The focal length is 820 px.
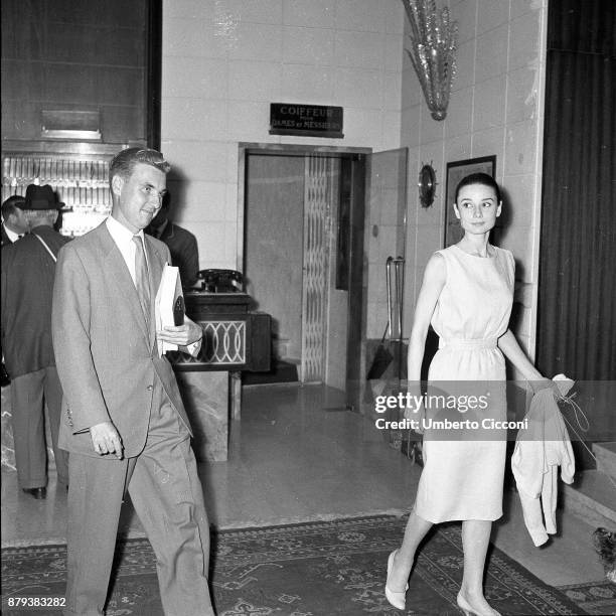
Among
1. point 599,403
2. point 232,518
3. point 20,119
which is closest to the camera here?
point 232,518

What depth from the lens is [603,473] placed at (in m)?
4.38

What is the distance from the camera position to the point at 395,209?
6.29 meters

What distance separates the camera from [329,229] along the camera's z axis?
8164mm

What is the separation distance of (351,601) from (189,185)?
399 cm

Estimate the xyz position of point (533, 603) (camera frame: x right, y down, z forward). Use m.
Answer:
(0.86, 1.12, 3.12)

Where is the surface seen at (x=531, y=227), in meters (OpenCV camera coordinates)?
(1.27, -0.46, 4.67)

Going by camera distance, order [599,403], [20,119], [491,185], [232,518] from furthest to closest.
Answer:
[20,119]
[599,403]
[232,518]
[491,185]

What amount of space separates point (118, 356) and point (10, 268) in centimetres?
192

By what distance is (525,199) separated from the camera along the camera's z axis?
4.72 metres

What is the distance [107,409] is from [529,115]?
316cm

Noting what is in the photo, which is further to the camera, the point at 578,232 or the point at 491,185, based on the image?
the point at 578,232

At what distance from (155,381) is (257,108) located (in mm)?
4081

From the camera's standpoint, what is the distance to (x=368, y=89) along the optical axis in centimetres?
641

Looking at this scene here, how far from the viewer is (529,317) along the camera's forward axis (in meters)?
4.65

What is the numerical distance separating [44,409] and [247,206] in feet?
11.6

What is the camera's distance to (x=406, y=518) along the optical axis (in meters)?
4.05

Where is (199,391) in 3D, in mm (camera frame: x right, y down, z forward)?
(-664, 509, 5035)

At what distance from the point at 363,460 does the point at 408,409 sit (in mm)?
2413

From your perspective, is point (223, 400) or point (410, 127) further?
point (410, 127)

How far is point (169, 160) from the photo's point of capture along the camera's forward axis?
625 centimetres

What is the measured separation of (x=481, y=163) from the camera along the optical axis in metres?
5.23
